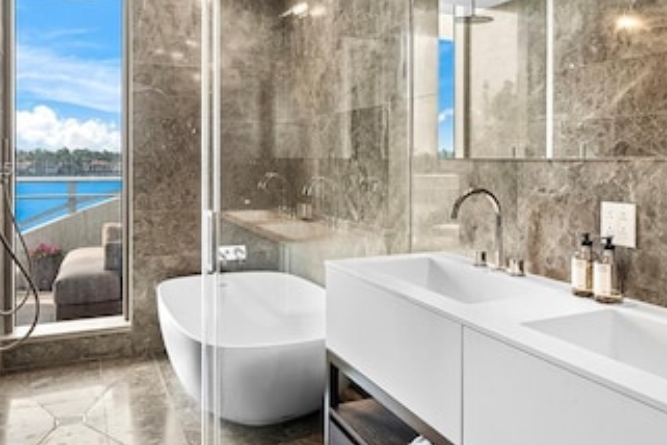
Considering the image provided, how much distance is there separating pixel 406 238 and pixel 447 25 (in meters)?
0.95

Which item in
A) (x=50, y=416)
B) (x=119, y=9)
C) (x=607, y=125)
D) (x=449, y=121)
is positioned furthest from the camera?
(x=119, y=9)

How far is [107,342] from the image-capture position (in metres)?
4.37

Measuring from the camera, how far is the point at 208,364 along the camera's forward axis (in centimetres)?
274

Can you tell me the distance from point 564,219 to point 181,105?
305cm

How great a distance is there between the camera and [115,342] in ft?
14.4

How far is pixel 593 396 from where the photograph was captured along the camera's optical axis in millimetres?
1119

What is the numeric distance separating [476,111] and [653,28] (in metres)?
0.88

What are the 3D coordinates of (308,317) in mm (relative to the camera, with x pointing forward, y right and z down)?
(2877, -96, 415)

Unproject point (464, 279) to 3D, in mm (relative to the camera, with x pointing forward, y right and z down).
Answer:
(2272, 488, 206)

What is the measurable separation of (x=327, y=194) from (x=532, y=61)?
1.18m

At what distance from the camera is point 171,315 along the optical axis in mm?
3366

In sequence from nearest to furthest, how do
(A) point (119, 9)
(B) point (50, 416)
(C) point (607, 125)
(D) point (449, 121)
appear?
(C) point (607, 125) → (D) point (449, 121) → (B) point (50, 416) → (A) point (119, 9)

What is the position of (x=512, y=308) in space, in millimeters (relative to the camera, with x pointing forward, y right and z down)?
(1604, 470, 223)

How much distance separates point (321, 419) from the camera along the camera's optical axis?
3080mm

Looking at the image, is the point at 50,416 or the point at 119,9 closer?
the point at 50,416

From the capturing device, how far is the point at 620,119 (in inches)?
65.5

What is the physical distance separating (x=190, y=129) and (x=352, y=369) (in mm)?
2645

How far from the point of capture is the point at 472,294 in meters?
2.23

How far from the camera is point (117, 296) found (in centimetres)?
448

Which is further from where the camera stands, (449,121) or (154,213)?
(154,213)

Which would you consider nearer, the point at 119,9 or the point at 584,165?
the point at 584,165

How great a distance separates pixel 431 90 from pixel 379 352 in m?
1.21
